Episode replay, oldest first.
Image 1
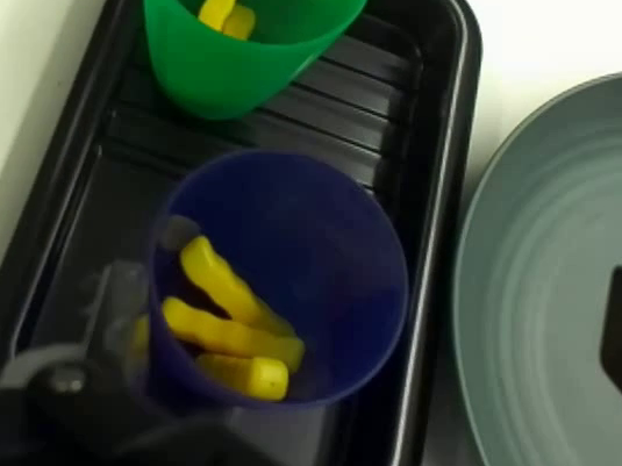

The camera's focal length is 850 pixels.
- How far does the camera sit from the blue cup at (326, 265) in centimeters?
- 28.8 cm
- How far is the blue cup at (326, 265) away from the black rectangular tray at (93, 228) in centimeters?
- 8.9 cm
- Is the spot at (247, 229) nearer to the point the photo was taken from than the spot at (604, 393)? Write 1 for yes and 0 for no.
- 1
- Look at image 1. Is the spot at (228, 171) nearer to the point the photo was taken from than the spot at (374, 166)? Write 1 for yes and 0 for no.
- 1
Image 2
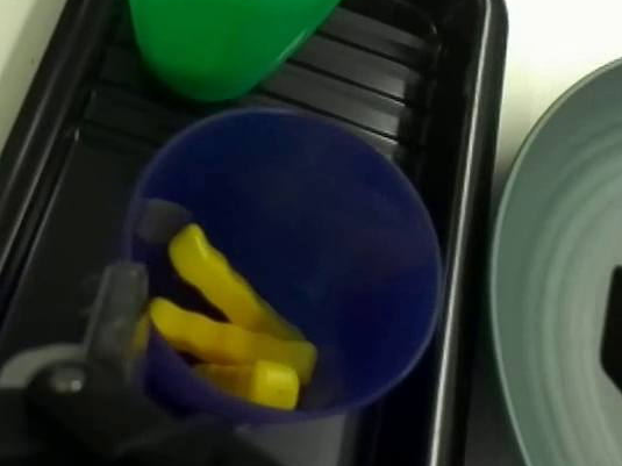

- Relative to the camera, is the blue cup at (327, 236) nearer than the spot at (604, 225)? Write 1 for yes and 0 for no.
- 1
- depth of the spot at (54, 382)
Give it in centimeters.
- 11.1 cm
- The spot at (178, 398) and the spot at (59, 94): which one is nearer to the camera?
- the spot at (178, 398)
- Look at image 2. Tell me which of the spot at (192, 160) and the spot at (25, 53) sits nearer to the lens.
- the spot at (192, 160)
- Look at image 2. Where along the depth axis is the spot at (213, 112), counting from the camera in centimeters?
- 29.8 cm
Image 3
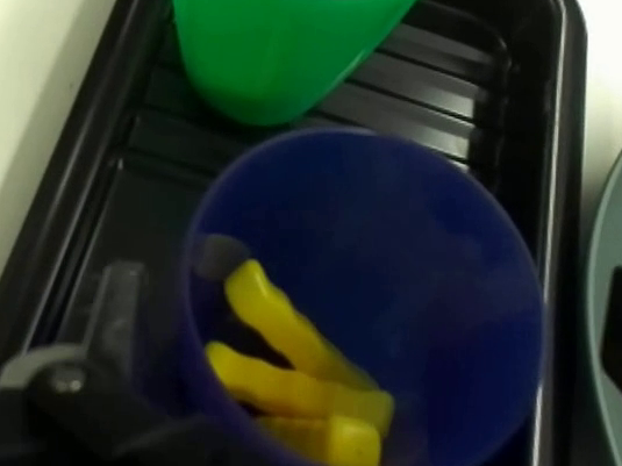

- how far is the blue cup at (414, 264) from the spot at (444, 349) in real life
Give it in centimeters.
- 2.2 cm
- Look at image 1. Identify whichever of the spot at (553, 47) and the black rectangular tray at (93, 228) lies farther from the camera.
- the spot at (553, 47)
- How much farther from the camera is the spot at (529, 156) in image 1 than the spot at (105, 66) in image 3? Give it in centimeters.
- 11.5 cm
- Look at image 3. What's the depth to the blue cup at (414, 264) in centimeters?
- 21.6 cm
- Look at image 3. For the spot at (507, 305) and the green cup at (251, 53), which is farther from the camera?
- the green cup at (251, 53)
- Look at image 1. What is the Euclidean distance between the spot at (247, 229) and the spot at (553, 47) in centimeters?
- 20.0 cm
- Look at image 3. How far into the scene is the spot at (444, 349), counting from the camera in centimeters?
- 21.3 cm
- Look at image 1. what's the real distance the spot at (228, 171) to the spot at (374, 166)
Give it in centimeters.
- 10.9 cm
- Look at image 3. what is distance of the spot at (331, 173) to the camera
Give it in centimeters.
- 20.5 cm
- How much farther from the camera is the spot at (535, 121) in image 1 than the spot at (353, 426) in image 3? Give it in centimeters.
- 15.7 cm
